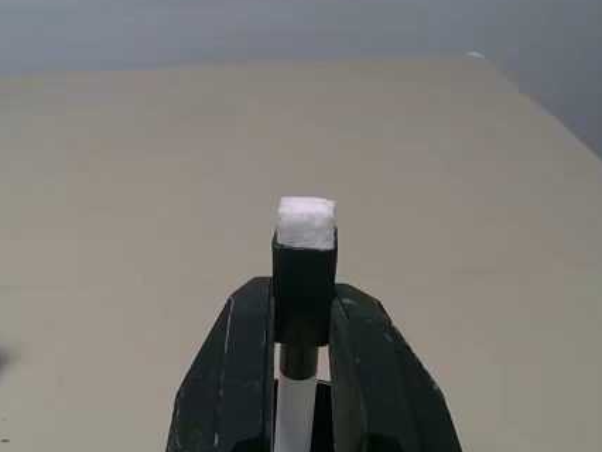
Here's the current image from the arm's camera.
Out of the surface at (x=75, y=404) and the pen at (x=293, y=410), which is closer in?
pen at (x=293, y=410)
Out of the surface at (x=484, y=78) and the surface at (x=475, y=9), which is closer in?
surface at (x=484, y=78)
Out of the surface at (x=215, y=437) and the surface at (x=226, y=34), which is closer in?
surface at (x=215, y=437)
